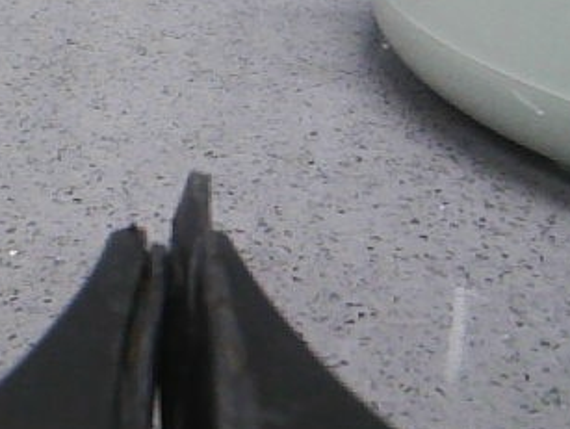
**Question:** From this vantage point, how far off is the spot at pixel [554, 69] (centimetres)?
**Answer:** That's 27.4 centimetres.

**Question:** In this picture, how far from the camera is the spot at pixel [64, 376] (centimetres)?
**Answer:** 8.2 centimetres, roughly.

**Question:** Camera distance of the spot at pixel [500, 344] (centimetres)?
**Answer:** That's 23.9 centimetres.

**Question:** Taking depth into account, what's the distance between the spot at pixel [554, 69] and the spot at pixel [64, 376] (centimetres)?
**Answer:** Approximately 22.3 centimetres.

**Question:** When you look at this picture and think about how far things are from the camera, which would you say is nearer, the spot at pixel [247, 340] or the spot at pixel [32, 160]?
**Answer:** The spot at pixel [247, 340] is nearer.

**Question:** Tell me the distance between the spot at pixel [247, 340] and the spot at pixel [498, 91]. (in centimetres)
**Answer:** About 21.5 centimetres apart.

